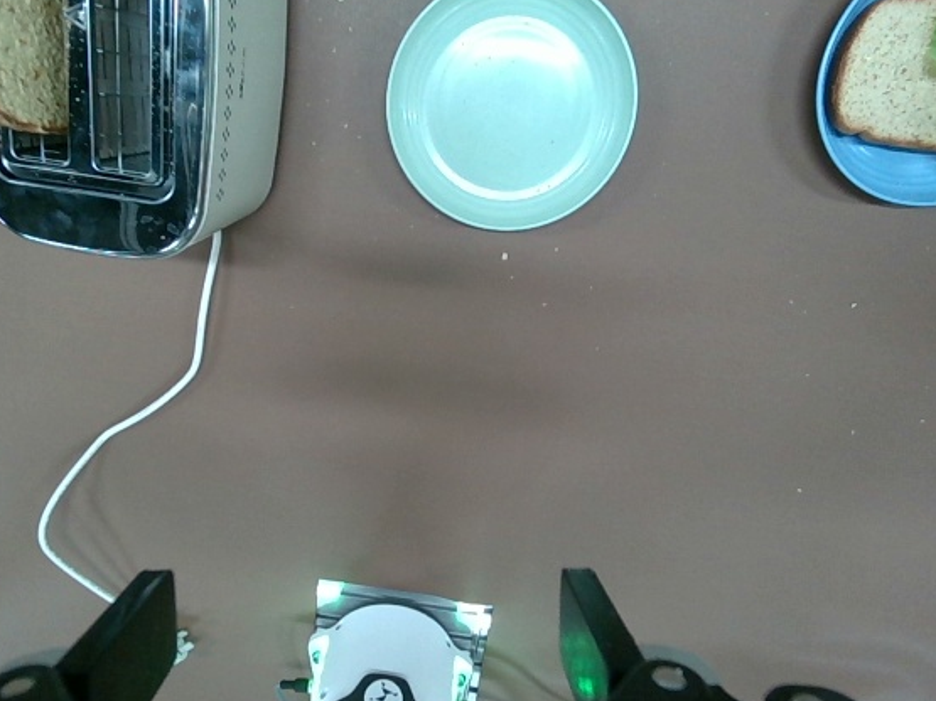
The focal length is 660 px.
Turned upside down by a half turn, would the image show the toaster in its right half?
Yes.

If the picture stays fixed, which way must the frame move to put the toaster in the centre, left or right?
Left.

